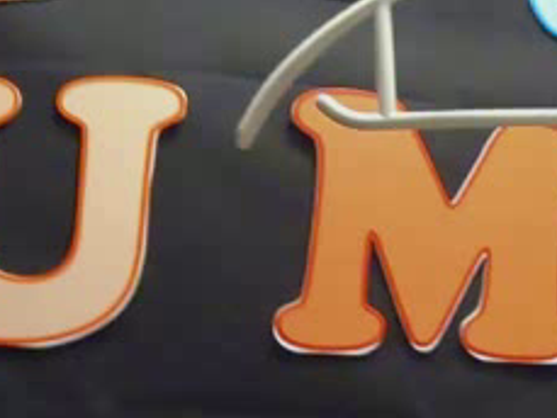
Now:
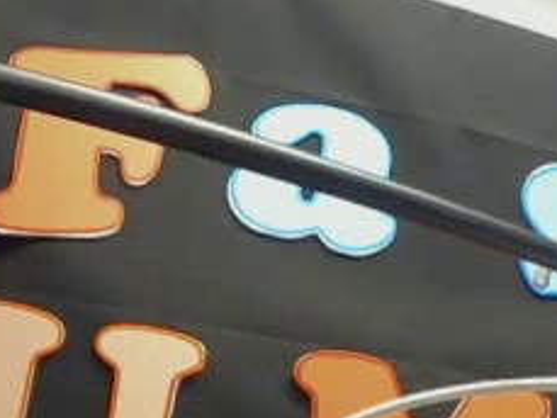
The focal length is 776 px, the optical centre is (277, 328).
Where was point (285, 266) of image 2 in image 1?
[270, 12]
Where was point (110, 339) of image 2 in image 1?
[74, 95]
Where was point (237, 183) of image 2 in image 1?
out of view
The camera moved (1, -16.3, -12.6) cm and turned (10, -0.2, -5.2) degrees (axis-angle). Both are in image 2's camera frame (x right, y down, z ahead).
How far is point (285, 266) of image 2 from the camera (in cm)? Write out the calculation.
In image 1: (270, 12)
Lens distortion: too large to triangulate
Depth by eye: about 100.4 cm
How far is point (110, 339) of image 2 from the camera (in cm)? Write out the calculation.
In image 1: (74, 95)
Lens distortion: too large to triangulate
Depth by eye: about 93.2 cm
